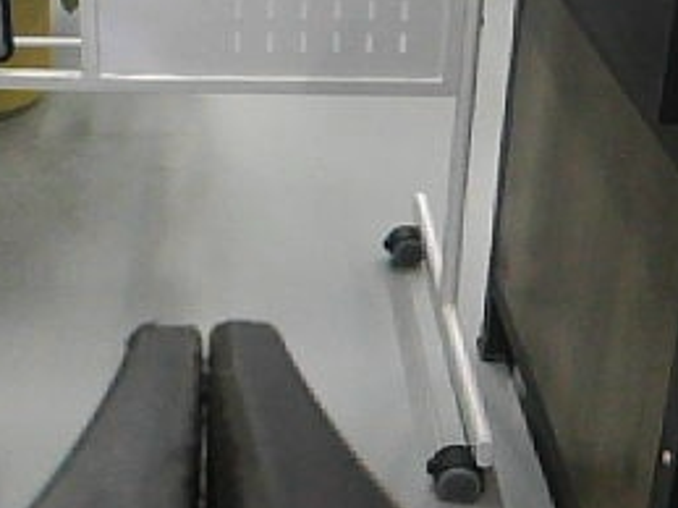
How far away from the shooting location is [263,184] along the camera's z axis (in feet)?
7.102

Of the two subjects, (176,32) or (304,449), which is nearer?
(304,449)

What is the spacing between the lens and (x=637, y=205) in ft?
3.652

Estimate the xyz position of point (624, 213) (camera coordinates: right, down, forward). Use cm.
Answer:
(24.3, -3.7, 115.3)

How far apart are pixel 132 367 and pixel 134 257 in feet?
6.095

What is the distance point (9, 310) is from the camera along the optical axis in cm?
180.3

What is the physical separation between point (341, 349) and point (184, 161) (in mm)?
608

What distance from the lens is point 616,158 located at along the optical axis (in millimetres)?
1163

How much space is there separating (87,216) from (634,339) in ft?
3.670

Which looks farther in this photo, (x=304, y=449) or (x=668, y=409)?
(x=668, y=409)

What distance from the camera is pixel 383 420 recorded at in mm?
1637

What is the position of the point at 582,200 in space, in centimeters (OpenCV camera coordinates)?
(23.1, -5.3, 127.8)

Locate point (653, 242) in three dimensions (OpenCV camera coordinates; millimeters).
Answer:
(249, -12, 1080)

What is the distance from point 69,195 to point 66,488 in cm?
205.8

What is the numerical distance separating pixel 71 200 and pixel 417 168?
590 millimetres

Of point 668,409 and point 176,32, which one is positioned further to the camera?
point 176,32

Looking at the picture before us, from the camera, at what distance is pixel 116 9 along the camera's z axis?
1.478m

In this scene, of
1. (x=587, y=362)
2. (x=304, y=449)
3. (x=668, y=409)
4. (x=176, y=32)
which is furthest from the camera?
(x=176, y=32)

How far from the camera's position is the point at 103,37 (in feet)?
4.912

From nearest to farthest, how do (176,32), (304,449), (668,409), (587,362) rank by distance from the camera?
(304,449)
(668,409)
(587,362)
(176,32)

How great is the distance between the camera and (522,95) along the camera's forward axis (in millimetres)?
1510

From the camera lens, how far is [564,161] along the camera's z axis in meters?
1.336

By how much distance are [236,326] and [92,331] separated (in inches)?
66.60
